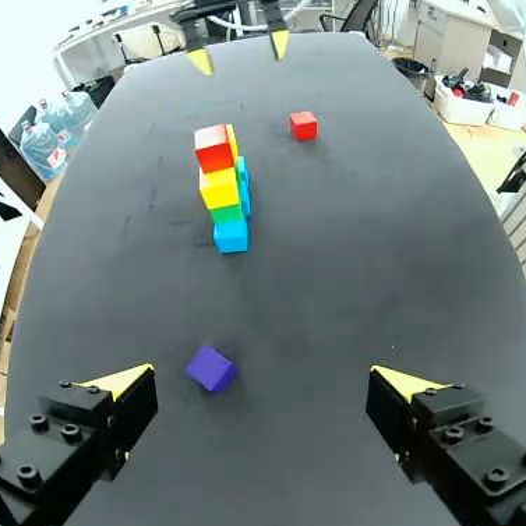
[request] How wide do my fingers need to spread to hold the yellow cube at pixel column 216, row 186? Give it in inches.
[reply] 1.3 inches
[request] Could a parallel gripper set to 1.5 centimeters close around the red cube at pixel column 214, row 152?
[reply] no
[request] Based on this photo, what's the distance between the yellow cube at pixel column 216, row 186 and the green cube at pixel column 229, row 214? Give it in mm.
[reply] 40 millimeters
